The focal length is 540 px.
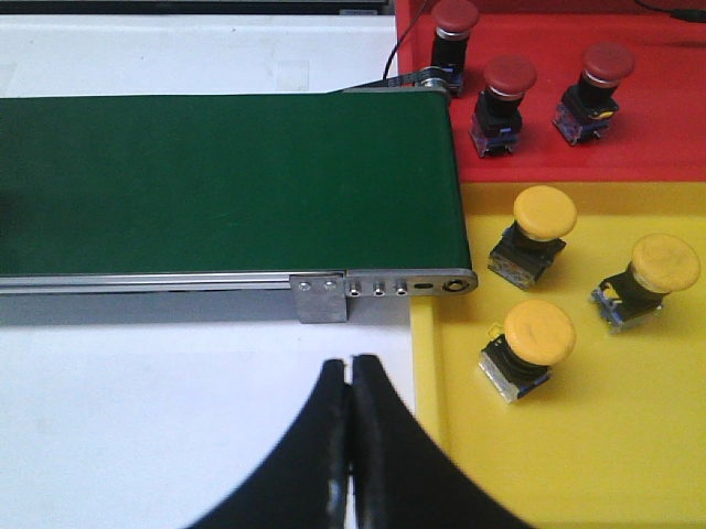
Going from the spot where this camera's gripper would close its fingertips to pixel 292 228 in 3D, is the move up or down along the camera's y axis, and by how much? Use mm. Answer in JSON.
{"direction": "up", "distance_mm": 47}

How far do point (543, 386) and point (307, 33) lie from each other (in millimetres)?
396

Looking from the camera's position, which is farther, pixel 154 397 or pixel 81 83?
pixel 81 83

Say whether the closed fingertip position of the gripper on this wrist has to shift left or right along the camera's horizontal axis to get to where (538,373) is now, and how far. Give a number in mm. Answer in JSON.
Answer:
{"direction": "right", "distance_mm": 110}

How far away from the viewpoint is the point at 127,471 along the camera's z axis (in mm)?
338

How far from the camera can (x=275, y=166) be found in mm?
368

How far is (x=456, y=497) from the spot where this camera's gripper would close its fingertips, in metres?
0.05

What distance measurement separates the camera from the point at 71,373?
0.37m

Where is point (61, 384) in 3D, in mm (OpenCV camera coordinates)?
(-192, 88, 366)

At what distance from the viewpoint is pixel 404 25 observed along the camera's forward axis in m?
0.50

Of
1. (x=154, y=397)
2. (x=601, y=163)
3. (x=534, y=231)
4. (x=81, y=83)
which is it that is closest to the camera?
(x=534, y=231)

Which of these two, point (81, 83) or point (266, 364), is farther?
point (81, 83)

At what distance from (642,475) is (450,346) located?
5.30 inches

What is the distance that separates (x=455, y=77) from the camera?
0.47 meters

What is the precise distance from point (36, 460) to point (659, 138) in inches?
20.61

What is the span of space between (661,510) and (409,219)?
225 mm

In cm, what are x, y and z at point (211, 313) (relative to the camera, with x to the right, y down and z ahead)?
(-9.9, 4.4, 39.0)

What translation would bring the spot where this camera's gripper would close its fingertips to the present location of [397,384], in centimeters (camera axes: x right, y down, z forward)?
(2.9, 5.7, 24.7)

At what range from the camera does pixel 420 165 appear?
36.7 centimetres

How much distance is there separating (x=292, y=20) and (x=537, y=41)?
24.3 centimetres

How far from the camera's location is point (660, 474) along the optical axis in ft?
1.08

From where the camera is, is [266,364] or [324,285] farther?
[266,364]

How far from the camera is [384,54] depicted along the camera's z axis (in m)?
0.53

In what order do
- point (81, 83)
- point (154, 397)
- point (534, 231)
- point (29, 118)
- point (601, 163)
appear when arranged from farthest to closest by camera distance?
point (81, 83) → point (601, 163) → point (29, 118) → point (154, 397) → point (534, 231)

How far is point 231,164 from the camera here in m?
0.37

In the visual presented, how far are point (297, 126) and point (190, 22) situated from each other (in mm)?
254

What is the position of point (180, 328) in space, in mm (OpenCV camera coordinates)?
(-119, 55, 384)
